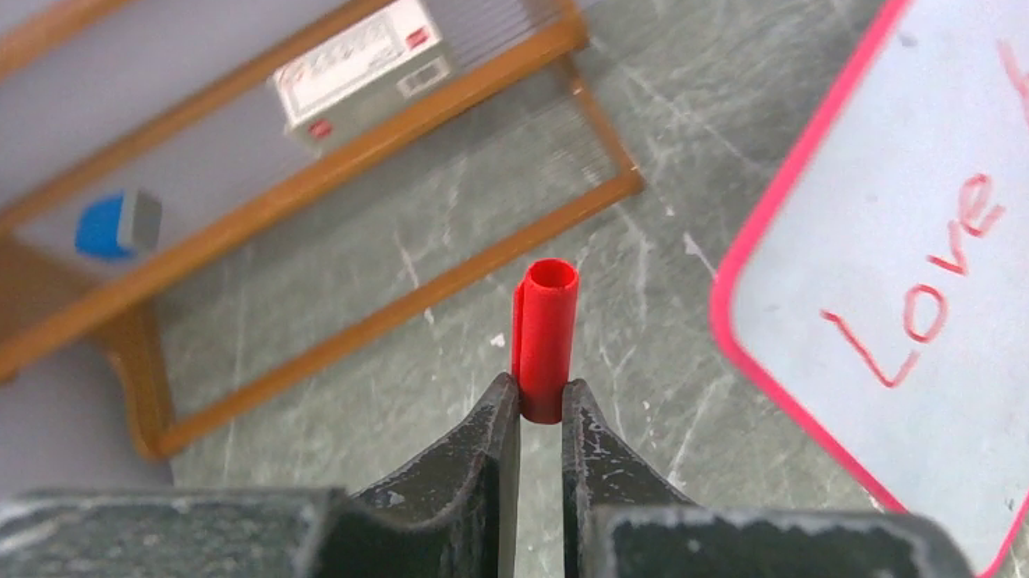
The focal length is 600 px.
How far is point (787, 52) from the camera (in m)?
0.534
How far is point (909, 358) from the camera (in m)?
0.269
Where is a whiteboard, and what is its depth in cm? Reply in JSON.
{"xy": [936, 265], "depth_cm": 26.6}
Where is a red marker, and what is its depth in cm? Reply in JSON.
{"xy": [545, 291], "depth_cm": 11.6}
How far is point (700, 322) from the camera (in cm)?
47.3
